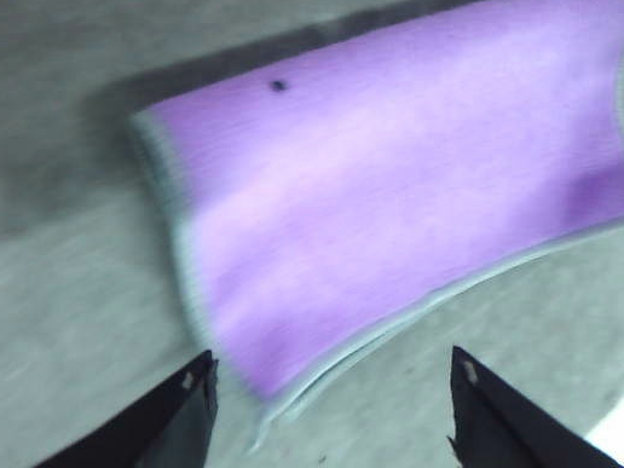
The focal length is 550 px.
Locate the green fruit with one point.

Not found

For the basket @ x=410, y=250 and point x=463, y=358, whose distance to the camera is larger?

No basket in this image

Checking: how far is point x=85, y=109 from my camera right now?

7 inches

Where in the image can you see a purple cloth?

x=404, y=175

